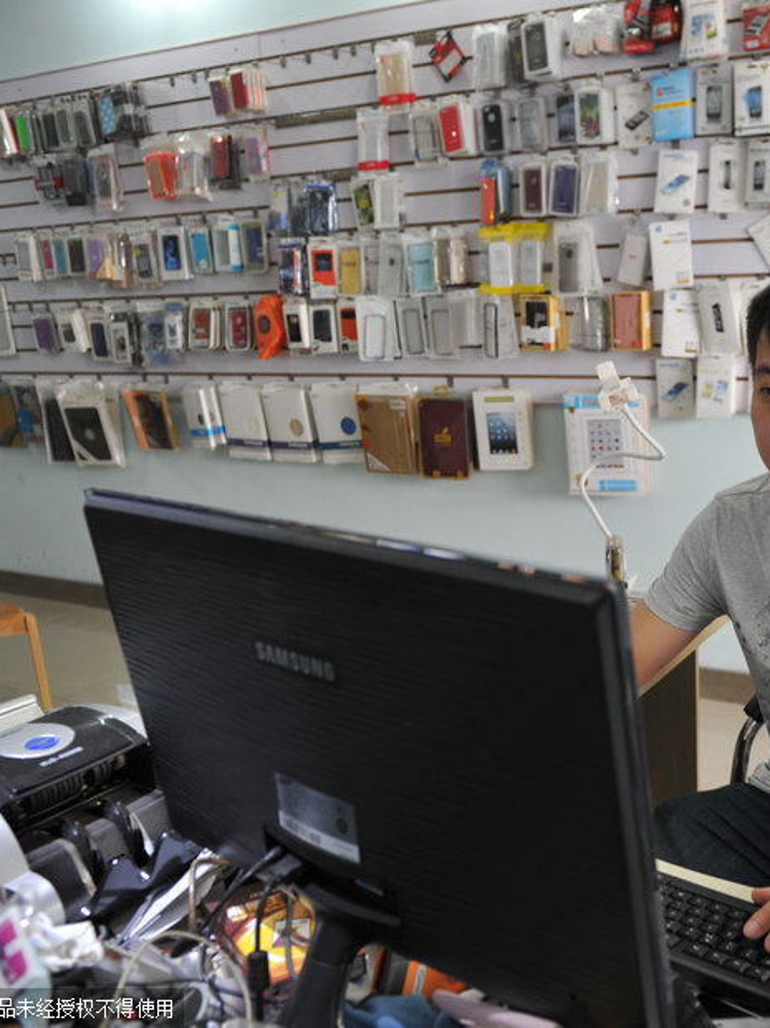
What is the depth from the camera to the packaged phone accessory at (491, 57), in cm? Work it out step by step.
Opposite edges: (489, 25), (489, 89)
Physical size parallel to the image plane ~ 21.3 cm
Size in the image = 89 - 25 = 64 px
Focal length ~ 1030 px
Distance from the camera = focal length * physical size / size in the image = 1030 * 21.3 / 64 = 342.8 cm
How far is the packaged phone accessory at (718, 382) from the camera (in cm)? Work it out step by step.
Opposite edges: (721, 354), (721, 418)
Physical size parallel to the image plane ~ 20.8 cm
Size in the image = 418 - 354 = 64 px
Distance from the camera = focal length * physical size / size in the image = 1030 * 20.8 / 64 = 334.8 cm
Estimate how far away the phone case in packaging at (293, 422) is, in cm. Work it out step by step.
Opposite edges: (281, 382), (296, 462)
Physical size parallel to the image plane ~ 32.8 cm
Size in the image = sqrt((296 - 281)**2 + (462 - 382)**2) = 81 px
Distance from the camera = focal length * physical size / size in the image = 1030 * 32.8 / 81 = 417.1 cm
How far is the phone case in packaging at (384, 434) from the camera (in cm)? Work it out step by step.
Opposite edges: (385, 382), (391, 473)
Physical size parallel to the image plane ~ 34.6 cm
Size in the image = sqrt((391 - 385)**2 + (473 - 382)**2) = 91 px
Distance from the camera = focal length * physical size / size in the image = 1030 * 34.6 / 91 = 391.6 cm
